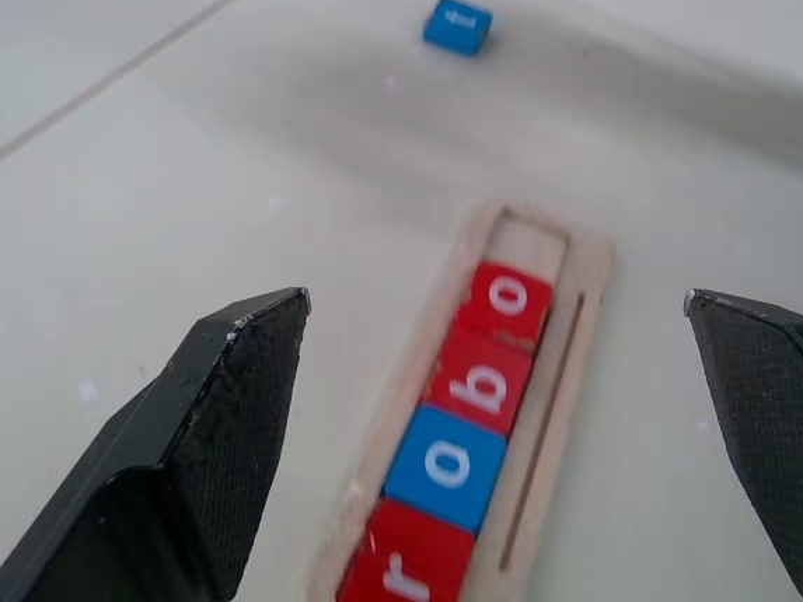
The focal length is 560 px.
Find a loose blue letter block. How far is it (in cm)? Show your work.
Location: (458, 24)
Edge pixels: (430, 15), (484, 38)
Apparent size = sqrt((484 - 430)**2 + (38 - 15)**2) = 59 px
Physical size ~ 2.9 cm
Distance = focal length * physical size / apparent size = 560 * 2.9 / 59 = 27.5 cm
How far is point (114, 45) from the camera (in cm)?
24.7
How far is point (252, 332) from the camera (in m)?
0.078
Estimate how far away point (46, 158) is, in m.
0.212
